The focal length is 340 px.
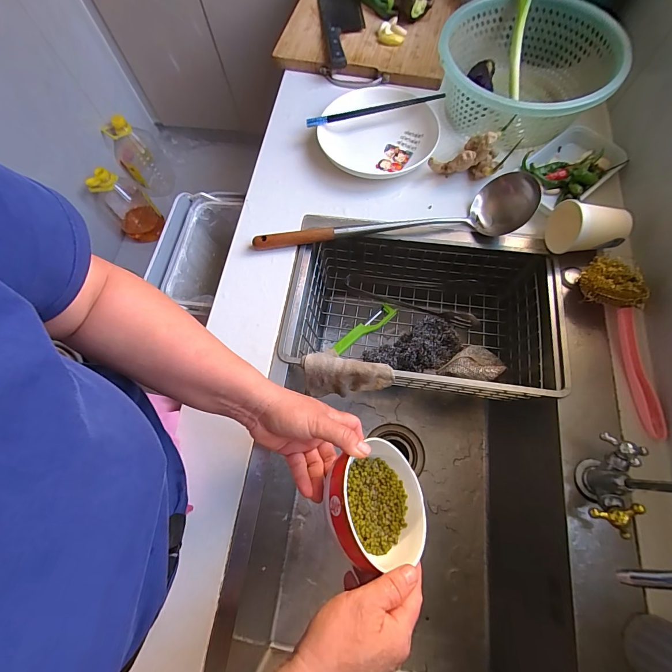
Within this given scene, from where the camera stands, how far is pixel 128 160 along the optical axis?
58.88 inches

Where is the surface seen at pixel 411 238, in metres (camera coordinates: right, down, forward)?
(0.117, -0.151, 0.525)

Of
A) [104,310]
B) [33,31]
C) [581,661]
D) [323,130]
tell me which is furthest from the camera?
[33,31]

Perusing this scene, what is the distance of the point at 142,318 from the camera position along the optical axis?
30.7cm

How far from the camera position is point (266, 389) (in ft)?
1.08

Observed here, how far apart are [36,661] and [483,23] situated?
3.040 feet

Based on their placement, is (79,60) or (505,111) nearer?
(505,111)

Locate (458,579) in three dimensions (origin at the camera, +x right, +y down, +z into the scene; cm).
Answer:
(19.3, 38.4, 53.5)

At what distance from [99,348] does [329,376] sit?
0.841 feet

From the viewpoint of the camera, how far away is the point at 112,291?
0.991ft

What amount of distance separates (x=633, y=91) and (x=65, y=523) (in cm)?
91.9

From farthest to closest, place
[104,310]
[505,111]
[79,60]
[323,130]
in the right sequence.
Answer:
[79,60] > [323,130] > [505,111] > [104,310]

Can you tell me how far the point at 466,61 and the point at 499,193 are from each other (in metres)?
0.32

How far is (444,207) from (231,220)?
0.40 metres

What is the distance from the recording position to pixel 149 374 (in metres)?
0.32

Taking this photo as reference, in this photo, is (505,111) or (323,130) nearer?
(505,111)

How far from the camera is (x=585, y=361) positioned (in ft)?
1.48

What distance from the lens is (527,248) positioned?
0.51 meters

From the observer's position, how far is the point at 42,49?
1.12 meters

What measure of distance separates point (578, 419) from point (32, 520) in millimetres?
533

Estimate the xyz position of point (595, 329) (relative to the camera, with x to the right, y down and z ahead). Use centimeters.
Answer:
(35.4, -0.9, 46.2)

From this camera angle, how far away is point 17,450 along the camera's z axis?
0.16m

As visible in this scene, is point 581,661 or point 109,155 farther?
point 109,155
